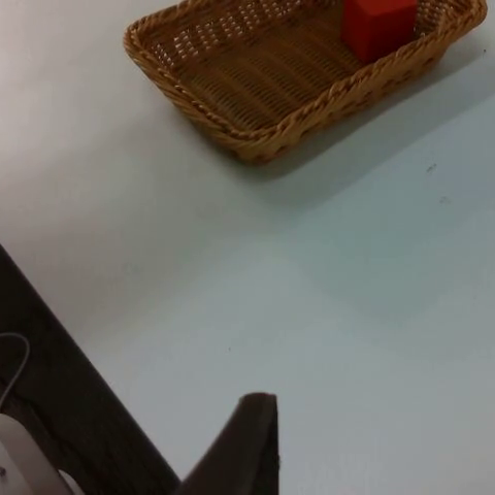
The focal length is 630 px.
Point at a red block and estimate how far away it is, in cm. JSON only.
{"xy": [377, 26], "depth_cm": 56.5}
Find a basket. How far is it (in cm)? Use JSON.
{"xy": [262, 72], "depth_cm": 59.7}
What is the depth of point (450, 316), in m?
0.45
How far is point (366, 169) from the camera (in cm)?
54.0
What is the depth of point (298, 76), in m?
0.59
